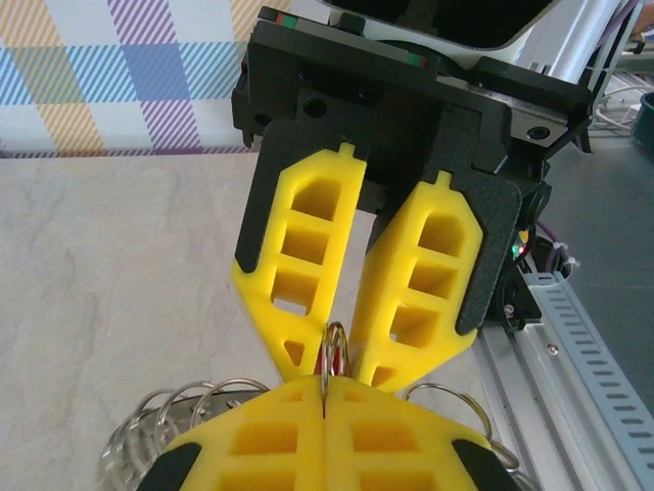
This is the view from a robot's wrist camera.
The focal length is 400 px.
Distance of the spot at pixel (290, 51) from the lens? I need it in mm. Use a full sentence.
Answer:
The depth of the spot at pixel (290, 51) is 100 mm.
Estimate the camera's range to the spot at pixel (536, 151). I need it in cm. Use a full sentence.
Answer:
Seen from the camera, the spot at pixel (536, 151) lies at a depth of 12.4 cm.
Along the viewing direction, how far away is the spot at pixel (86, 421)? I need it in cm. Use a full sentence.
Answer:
The spot at pixel (86, 421) has a depth from the camera of 33.3 cm.
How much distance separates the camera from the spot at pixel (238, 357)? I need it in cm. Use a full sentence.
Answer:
From where the picture was taken, the spot at pixel (238, 357) is about 37.8 cm away.
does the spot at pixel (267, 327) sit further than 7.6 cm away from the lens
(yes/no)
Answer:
Yes
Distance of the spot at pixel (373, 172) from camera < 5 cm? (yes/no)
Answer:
No
